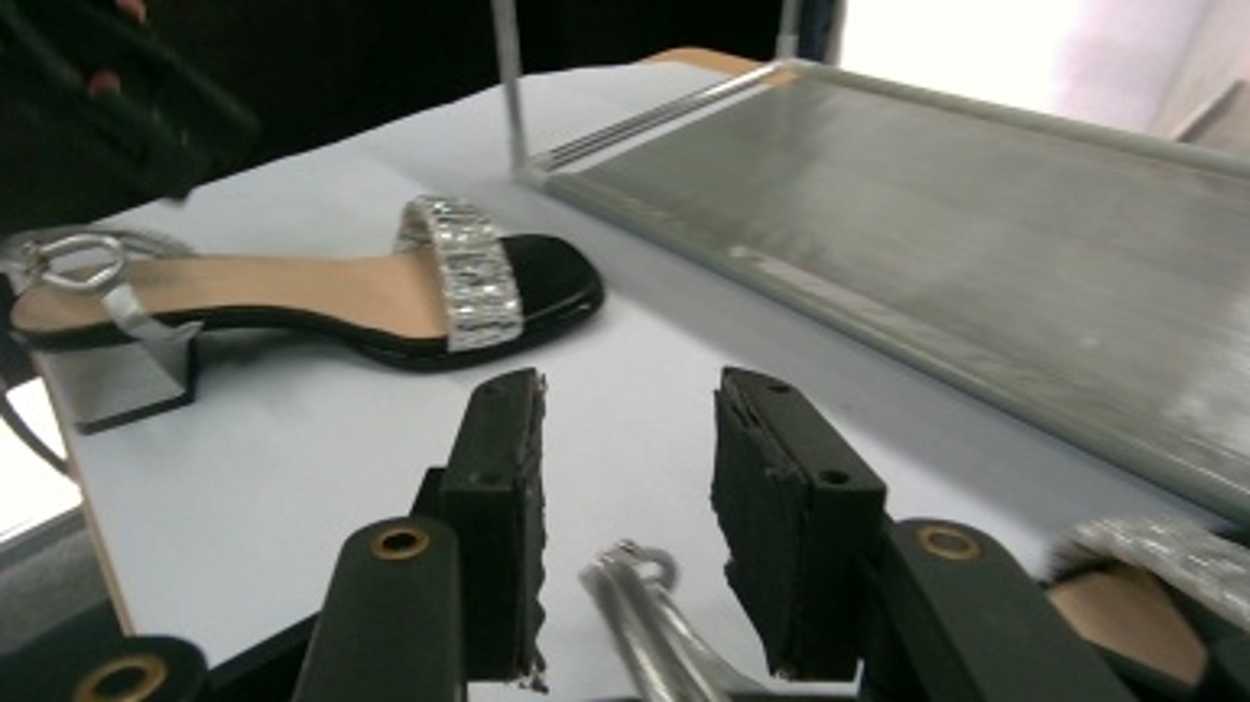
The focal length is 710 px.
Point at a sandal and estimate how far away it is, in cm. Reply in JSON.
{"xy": [449, 303], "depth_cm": 29.8}
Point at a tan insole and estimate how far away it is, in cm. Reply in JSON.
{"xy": [378, 294], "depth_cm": 32.5}
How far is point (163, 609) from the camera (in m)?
0.233
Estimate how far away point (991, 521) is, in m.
0.228
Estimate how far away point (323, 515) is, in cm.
25.7
